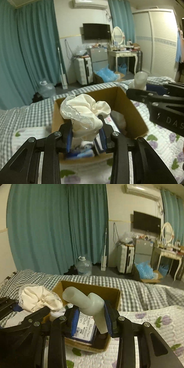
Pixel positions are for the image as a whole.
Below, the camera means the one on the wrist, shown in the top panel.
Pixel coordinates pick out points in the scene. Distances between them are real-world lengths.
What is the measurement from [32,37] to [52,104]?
182.8cm

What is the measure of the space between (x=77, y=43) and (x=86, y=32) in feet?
1.128

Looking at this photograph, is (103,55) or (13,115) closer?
(13,115)

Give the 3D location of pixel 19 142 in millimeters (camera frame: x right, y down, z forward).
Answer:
(-231, 164, 170)

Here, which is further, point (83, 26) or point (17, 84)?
point (83, 26)

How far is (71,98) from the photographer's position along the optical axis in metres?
0.102

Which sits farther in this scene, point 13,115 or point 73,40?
point 73,40

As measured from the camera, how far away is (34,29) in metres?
1.159

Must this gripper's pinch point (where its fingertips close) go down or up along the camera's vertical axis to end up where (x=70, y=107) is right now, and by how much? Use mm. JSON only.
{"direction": "up", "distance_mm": 22}

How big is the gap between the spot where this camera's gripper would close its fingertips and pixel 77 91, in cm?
31.1

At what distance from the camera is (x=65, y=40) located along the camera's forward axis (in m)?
1.535

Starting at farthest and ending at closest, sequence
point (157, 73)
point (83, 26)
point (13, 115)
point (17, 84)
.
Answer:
point (157, 73)
point (83, 26)
point (17, 84)
point (13, 115)

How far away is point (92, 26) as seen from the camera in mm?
1523

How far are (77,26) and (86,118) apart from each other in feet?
6.594

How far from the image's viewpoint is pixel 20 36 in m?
1.050

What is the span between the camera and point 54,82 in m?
1.865

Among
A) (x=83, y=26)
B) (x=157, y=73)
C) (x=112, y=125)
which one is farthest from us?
(x=157, y=73)

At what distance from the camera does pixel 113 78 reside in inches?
57.55

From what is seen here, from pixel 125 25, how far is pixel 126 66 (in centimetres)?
120.2

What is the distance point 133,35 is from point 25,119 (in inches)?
114.05

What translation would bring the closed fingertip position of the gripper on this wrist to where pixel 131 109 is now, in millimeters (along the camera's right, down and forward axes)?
(116, 7, 84)

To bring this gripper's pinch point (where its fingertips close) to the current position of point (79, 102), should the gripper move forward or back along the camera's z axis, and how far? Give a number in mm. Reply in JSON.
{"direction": "back", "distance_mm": 27}

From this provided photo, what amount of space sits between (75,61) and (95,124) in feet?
5.567

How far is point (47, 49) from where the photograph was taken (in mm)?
1515

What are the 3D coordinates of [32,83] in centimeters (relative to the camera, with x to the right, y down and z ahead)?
(-127.4, -19.2, 157.8)

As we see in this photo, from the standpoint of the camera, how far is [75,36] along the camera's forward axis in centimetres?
156.1

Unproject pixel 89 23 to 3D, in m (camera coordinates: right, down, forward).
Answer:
(-0.007, -1.484, 1.472)
